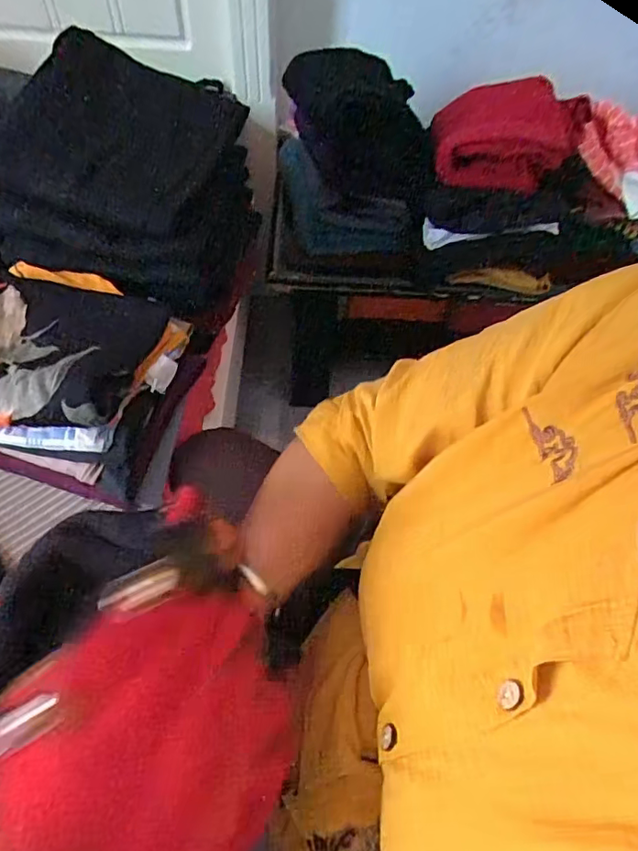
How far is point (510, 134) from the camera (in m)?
0.712
